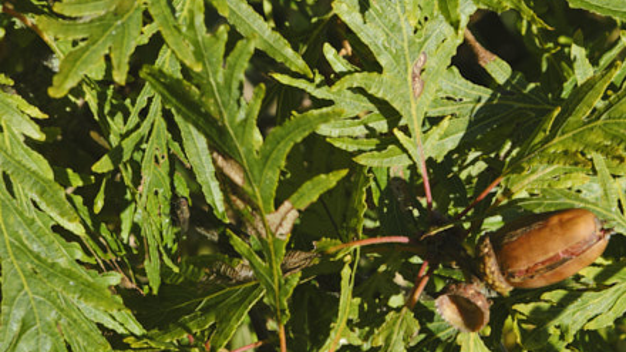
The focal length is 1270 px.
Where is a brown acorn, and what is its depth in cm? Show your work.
Location: (541, 250)
Opposite edges: (480, 268), (608, 228)
Span in the image = sqrt((608 - 480)^2 + (268 - 228)^2) = 134 px
Actual span ≈ 2.8 cm
Distance from the camera = focal length * actual span / span in the image = 1270 * 2.8 / 134 = 26.5 cm
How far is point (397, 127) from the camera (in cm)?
28.4
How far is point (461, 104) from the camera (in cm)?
29.6
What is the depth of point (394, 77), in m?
0.278
